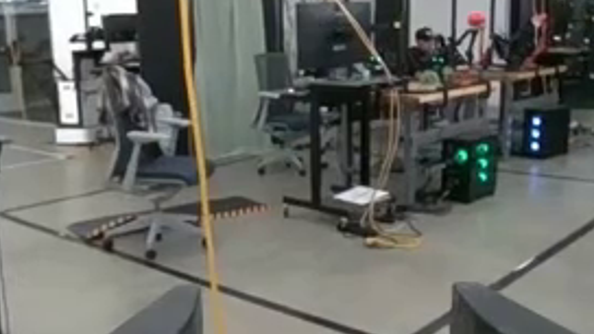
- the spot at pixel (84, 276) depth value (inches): 158.3
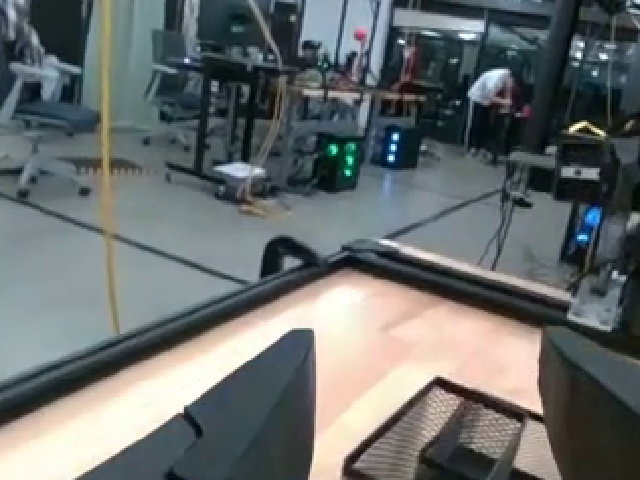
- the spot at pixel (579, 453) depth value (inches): 3.4
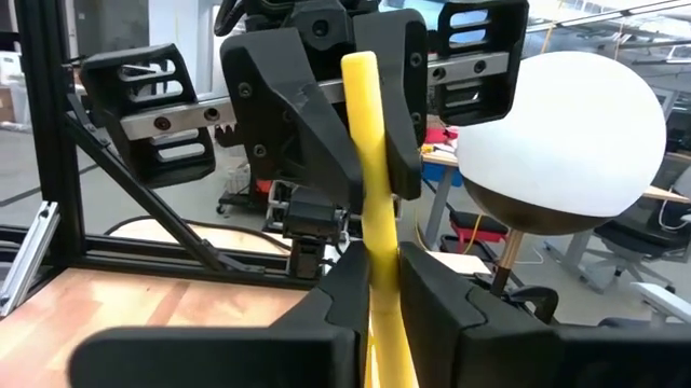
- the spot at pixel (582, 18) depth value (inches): 159.7
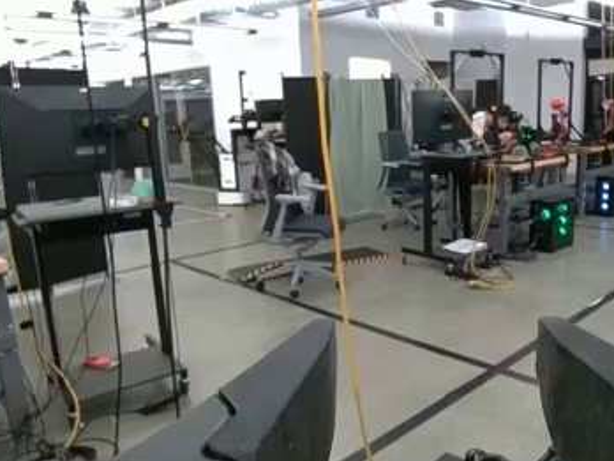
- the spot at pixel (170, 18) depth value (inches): 241.5
